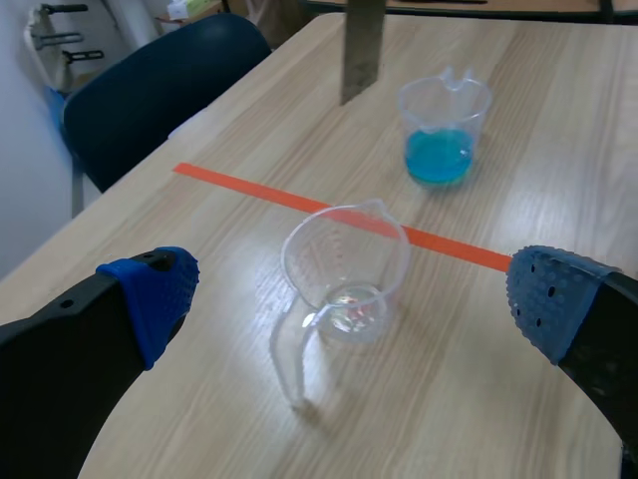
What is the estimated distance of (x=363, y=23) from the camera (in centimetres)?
25.0

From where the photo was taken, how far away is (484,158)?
457 mm

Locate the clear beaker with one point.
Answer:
(344, 270)

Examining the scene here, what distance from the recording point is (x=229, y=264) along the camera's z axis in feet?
1.344

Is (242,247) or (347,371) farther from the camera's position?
(242,247)

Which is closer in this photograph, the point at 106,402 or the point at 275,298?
the point at 106,402

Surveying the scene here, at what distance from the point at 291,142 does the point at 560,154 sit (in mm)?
330

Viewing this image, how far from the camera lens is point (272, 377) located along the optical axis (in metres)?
0.323

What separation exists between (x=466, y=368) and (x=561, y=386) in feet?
0.220

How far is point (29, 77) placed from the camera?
1.752 metres

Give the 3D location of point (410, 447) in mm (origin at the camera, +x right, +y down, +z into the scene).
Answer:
(62, 141, 273)

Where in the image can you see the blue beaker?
[444, 124]

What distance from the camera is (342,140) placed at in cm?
52.2

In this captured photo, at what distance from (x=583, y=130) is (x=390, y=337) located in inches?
14.17

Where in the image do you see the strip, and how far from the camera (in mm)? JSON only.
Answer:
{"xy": [361, 51], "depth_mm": 262}

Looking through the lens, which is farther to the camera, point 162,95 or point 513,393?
point 162,95

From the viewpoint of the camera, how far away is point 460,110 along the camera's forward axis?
1.450ft

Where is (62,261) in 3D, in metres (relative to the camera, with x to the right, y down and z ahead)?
(-0.301, 0.018, 0.450)

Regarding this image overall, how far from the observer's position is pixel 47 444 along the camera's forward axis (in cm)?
6.7

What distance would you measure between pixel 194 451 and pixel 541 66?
0.651 meters
